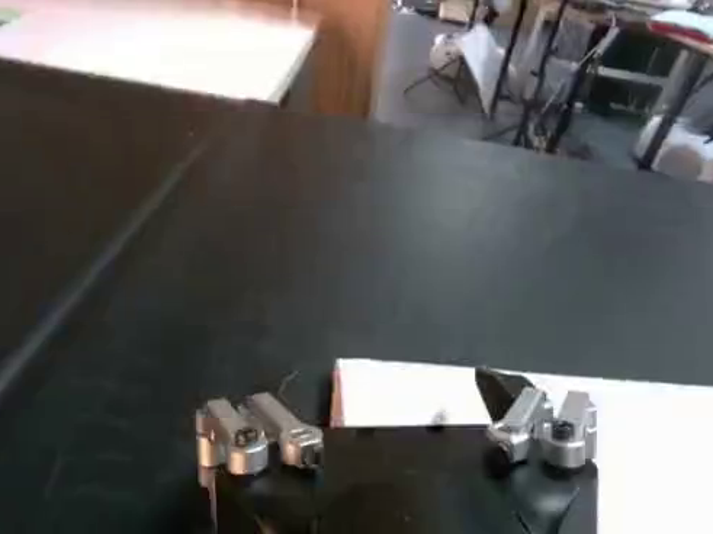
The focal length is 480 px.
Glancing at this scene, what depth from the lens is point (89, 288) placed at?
0.299m

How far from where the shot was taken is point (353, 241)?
1.219ft

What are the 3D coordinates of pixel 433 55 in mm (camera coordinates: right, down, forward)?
(650, -1776, 4007)

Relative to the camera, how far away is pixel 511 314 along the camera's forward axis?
32.6 cm

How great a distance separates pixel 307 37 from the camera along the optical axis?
0.859m

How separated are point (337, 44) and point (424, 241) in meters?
0.798

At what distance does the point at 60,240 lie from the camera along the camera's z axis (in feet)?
1.089

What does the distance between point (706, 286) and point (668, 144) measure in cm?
271.0

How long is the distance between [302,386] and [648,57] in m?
4.191

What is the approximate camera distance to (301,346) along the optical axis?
0.281 m

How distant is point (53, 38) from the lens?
0.680 metres

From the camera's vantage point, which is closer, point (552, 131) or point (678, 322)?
point (678, 322)

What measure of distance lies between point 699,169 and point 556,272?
269.7cm

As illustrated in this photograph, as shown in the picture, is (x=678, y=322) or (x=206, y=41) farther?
(x=206, y=41)

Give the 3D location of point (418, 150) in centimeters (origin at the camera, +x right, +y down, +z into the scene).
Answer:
(6.8, -12.7, 51.9)

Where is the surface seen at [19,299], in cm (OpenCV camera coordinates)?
(-19.8, 1.9, 28.5)

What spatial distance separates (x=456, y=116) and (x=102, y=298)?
122.79 inches

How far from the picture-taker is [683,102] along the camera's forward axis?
217.8 centimetres

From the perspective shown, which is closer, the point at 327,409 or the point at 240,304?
the point at 327,409

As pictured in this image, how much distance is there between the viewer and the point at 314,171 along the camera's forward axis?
452mm

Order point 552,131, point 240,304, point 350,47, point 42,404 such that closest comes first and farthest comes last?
1. point 42,404
2. point 240,304
3. point 350,47
4. point 552,131

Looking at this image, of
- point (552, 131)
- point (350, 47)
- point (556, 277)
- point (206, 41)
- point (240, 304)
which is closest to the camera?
point (240, 304)

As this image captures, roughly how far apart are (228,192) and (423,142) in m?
0.237
